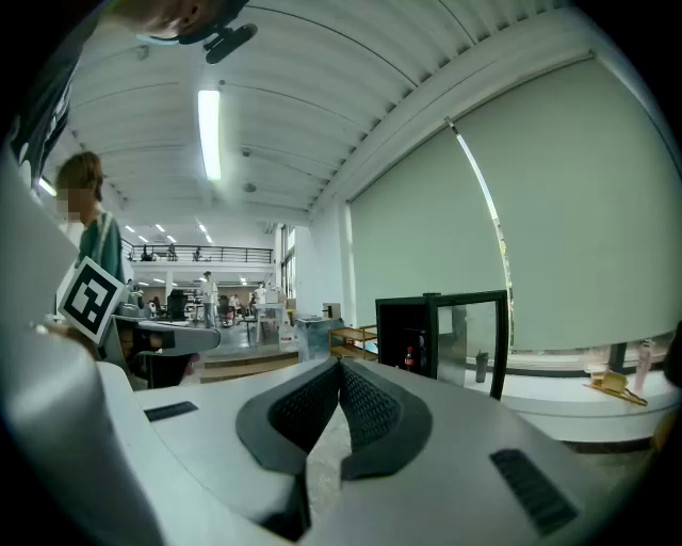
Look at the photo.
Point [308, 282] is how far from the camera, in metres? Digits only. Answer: 3.377
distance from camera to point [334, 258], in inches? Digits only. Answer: 97.3
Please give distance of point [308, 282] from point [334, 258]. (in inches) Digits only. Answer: 45.3
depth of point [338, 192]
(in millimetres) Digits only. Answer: 2404
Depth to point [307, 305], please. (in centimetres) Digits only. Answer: 343.9
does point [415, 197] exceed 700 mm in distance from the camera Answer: Yes
